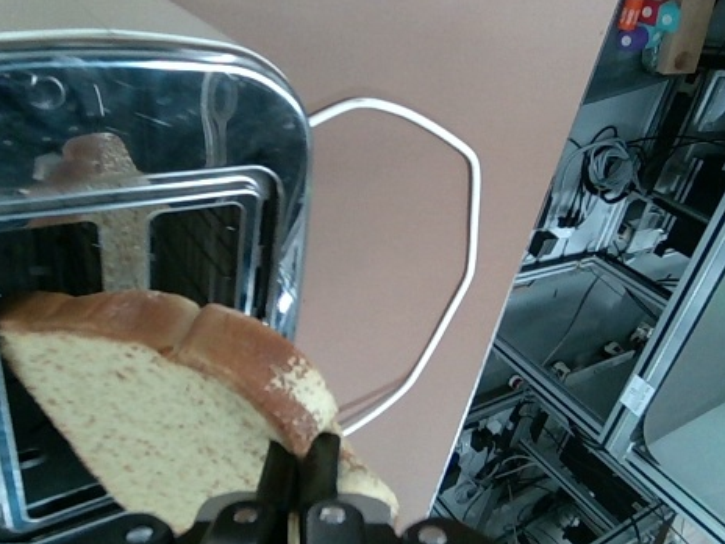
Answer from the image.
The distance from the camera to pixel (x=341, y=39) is 42.2 cm.
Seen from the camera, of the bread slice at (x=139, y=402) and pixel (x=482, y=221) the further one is pixel (x=482, y=221).
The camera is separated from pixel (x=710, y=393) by 150.4 cm.
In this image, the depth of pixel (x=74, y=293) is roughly 22.2 cm.
